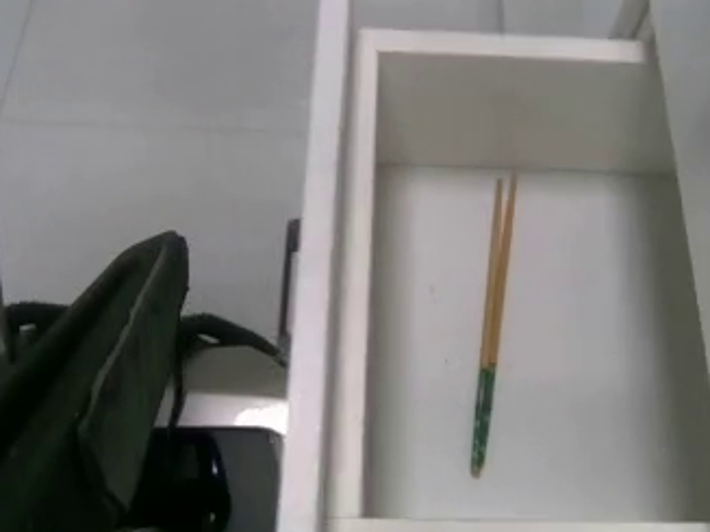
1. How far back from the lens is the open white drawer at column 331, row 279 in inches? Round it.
The depth is 14 inches.
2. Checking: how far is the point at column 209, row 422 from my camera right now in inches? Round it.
Maybe 26 inches.
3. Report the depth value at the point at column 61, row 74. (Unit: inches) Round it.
The point at column 61, row 74 sits about 43 inches away.
